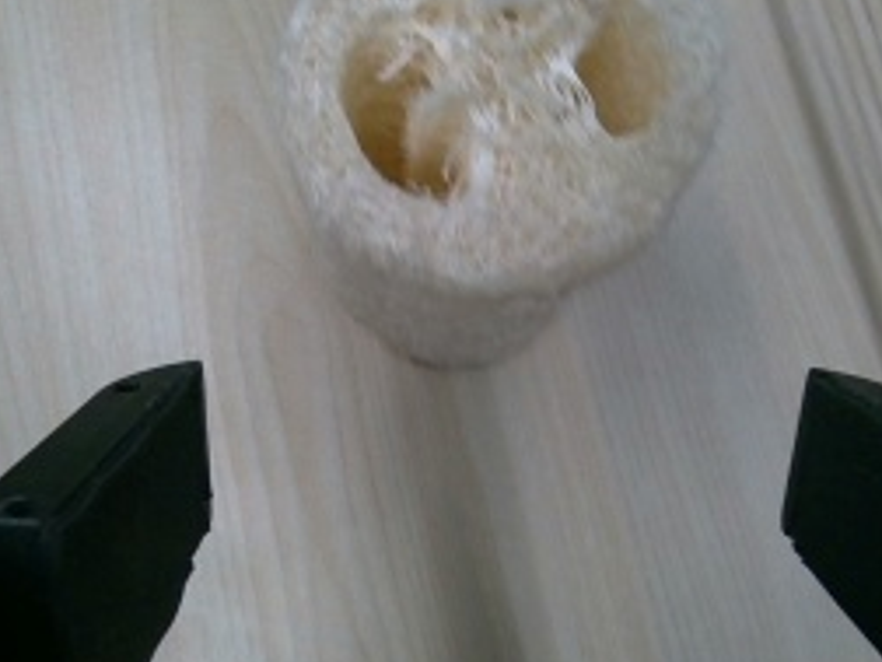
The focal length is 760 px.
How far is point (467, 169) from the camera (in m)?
0.103
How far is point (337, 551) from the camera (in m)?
0.172
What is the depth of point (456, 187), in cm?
10.4
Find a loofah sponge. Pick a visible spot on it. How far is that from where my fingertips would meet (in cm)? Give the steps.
Where the fingertips would meet: at (482, 390), depth ≈ 11.2 cm
Loofah sponge: at (502, 50), depth ≈ 10.2 cm
Forward = object depth - fingertip depth = 10.2 - 11.2 = -1.0 cm
Right of the fingertips ≈ 0.2 cm
Down from the fingertips ≈ -4.6 cm
Distance = √(forward² + right² + down²) = √((-1.0)² + 0.2² + (-4.6)²) = 4.7 cm
